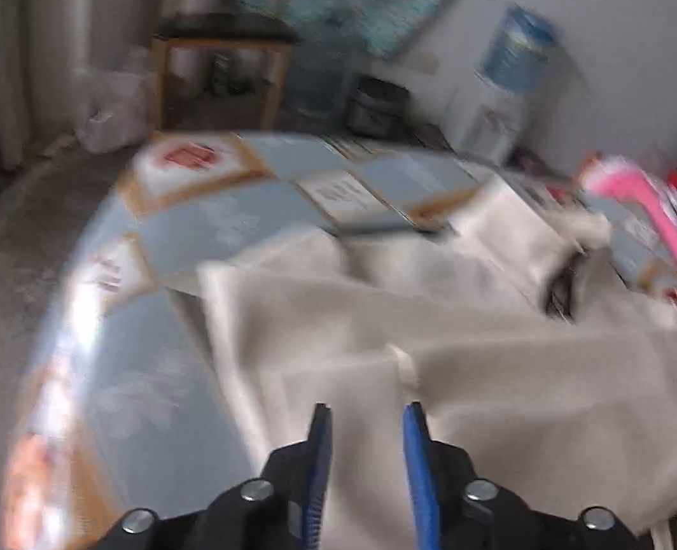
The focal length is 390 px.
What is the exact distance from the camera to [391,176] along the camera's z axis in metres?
0.380

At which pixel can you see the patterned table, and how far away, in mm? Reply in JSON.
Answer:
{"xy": [158, 289], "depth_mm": 222}

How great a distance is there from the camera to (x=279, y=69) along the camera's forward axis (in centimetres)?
101.7

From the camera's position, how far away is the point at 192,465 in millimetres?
158

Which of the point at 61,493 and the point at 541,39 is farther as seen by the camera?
the point at 541,39

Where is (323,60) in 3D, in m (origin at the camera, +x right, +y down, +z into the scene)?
(-0.070, -0.866, 1.402)

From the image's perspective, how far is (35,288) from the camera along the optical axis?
0.688 m

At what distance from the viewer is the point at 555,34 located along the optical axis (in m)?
1.192

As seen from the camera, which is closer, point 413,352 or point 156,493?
point 156,493

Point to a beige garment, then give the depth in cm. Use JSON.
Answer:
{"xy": [426, 352], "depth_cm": 20.7}

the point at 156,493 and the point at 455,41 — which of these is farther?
the point at 455,41

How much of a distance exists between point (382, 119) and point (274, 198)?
1.250 metres

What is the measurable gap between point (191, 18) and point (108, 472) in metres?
1.282

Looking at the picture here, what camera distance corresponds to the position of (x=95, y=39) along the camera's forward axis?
0.930 meters

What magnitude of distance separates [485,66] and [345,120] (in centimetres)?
67.4

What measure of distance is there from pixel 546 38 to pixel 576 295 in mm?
1492

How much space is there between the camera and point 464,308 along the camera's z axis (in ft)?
0.818

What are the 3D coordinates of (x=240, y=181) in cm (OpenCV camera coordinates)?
(-8.2, -7.9, 31.5)

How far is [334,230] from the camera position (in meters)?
0.300
